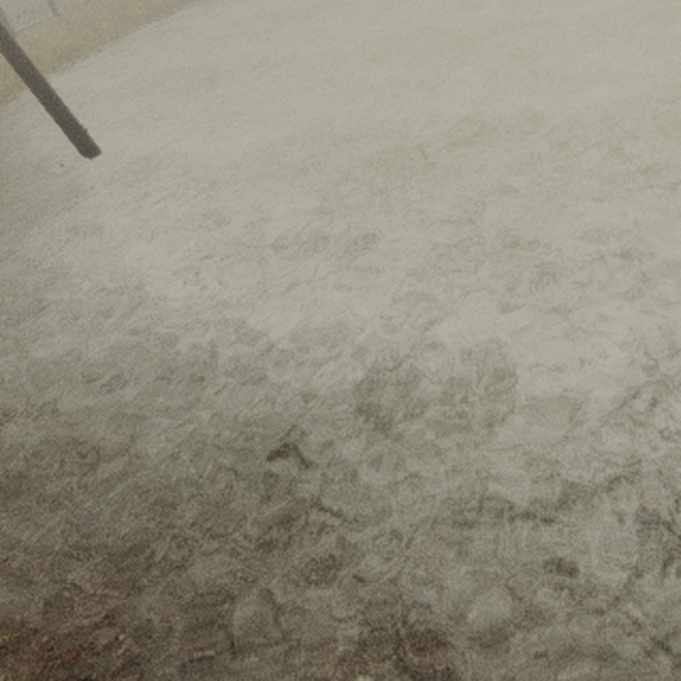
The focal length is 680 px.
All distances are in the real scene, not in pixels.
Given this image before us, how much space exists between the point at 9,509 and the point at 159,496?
1.09 meters

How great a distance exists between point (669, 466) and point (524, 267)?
2652mm

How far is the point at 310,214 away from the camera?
26.5ft

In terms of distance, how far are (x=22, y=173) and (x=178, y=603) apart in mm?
9533

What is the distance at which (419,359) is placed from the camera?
5.32 meters

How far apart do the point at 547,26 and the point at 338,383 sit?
10.6 metres

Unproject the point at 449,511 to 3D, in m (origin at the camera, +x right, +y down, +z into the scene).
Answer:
(0.67, 1.02, 4.01)

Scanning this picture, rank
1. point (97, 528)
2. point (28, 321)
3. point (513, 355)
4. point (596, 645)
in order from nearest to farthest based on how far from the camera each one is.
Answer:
point (596, 645) → point (97, 528) → point (513, 355) → point (28, 321)

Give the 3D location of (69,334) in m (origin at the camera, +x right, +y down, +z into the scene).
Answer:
(-2.51, -0.06, 6.98)

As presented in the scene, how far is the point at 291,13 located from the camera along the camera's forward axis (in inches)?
743

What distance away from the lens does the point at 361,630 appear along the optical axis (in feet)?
11.7

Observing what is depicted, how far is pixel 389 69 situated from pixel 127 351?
8.40 m

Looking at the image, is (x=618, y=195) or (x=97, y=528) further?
(x=618, y=195)

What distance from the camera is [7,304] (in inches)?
309

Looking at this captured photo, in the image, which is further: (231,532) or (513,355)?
(513,355)

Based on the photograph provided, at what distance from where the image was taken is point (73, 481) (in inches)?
203

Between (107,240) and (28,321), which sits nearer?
(28,321)

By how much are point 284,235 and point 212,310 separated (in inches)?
57.7

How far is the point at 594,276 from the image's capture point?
567 cm

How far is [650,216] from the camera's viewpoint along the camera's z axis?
628cm

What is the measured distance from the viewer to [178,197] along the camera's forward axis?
9.43 m

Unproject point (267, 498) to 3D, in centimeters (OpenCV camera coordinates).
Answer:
(-43, 102, 451)

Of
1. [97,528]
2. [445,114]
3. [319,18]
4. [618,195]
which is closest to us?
[97,528]
